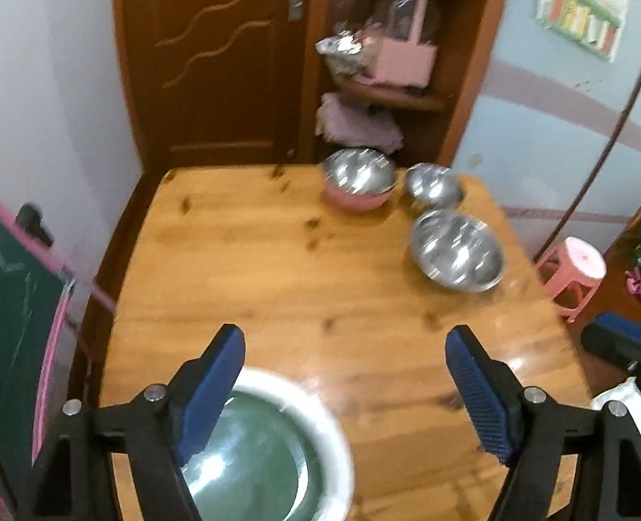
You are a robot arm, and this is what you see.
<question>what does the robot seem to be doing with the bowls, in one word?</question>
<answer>stacking</answer>
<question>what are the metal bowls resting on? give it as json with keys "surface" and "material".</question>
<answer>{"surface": "table", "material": "wood"}</answer>
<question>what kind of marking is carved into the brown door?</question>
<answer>it has wavy, curved lines carved into its panel.</answer>
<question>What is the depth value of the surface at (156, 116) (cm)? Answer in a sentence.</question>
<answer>Along the camera's viewing axis, the surface at (156, 116) is 127.7 centimetres out.</answer>
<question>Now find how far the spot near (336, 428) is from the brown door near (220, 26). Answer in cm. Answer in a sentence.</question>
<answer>The estimated distance from the spot near (336, 428) to the brown door near (220, 26) is 139.5 centimetres.</answer>
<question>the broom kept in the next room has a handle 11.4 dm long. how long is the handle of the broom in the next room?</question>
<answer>the broom's handle is 11.4 dm long.</answer>
